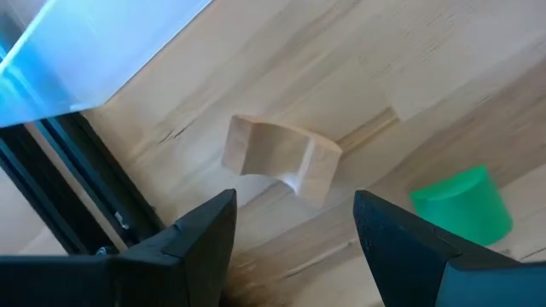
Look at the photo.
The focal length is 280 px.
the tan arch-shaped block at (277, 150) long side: 6.1 centimetres
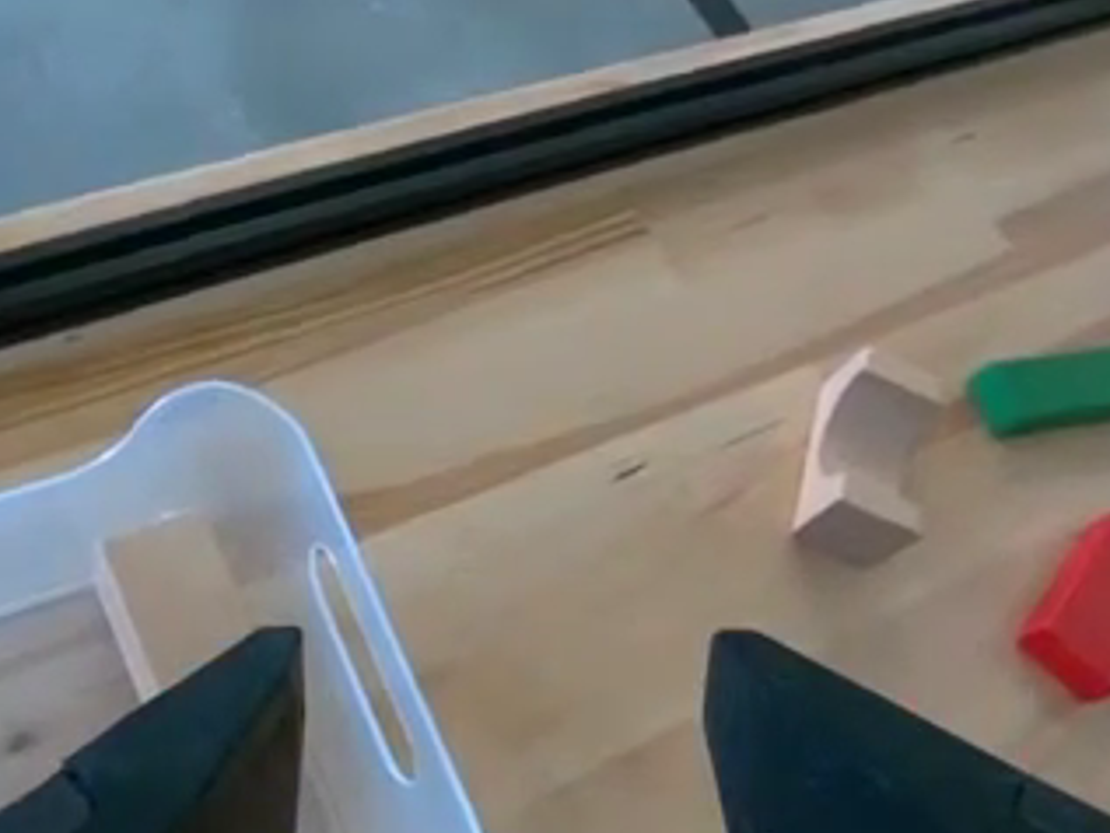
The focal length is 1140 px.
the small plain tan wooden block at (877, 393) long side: 6.7 centimetres
